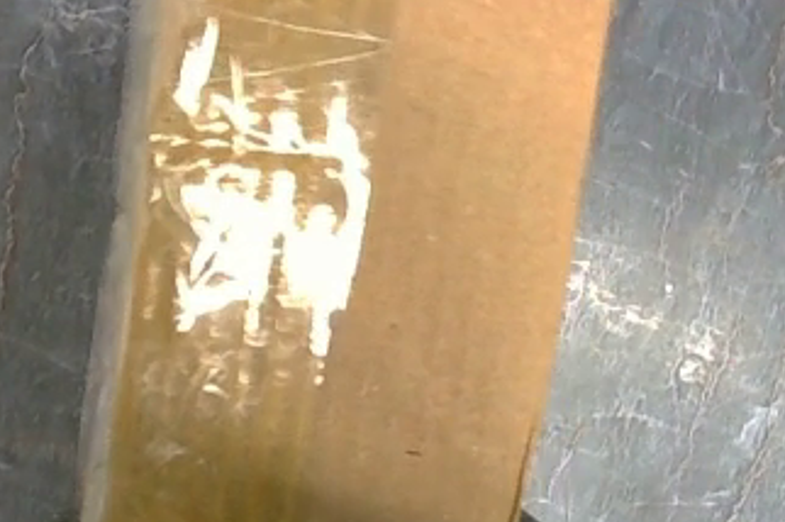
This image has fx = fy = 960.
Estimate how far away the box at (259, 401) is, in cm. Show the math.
Physical size ~ 5.2 cm
Opposite edges: (93, 383), (534, 431)
Size in the image = sqrt((534 - 93)**2 + (431 - 383)**2) = 444 px
Depth = focal length * physical size / size in the image = 960 * 5.2 / 444 = 11.2 cm
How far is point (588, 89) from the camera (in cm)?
11.2
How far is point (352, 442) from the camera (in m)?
0.111
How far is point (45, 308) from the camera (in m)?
0.194
